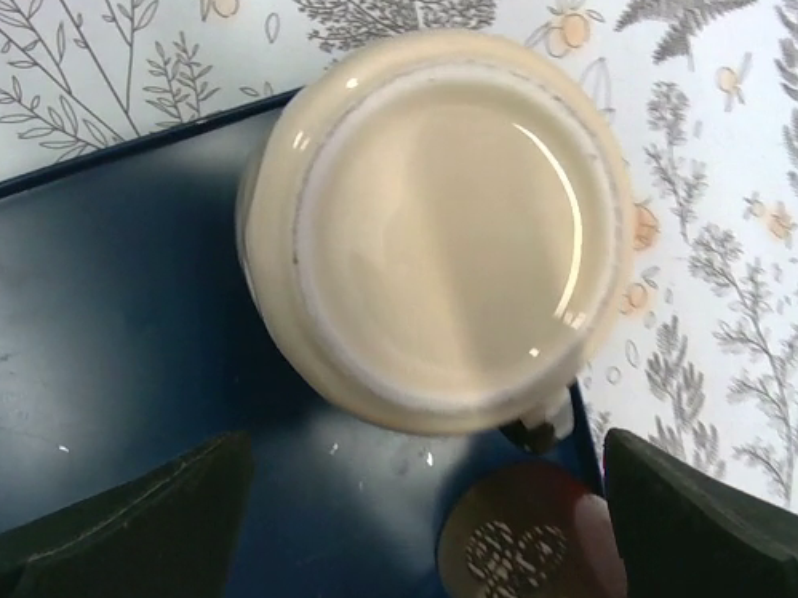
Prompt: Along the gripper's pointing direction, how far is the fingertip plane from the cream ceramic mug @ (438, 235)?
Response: 1.6 cm

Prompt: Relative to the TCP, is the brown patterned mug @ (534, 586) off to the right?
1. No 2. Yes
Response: 2

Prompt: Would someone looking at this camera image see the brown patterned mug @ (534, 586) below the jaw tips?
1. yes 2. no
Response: 1

